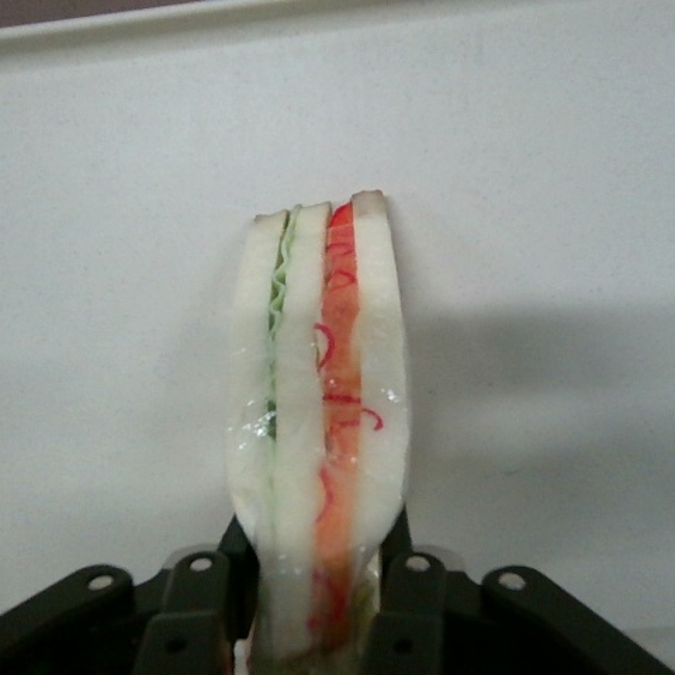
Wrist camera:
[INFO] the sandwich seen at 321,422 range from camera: 13.4 centimetres
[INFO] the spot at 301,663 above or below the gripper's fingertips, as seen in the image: below
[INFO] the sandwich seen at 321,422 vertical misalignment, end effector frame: up 3.8 centimetres
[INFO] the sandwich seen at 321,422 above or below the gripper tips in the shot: above
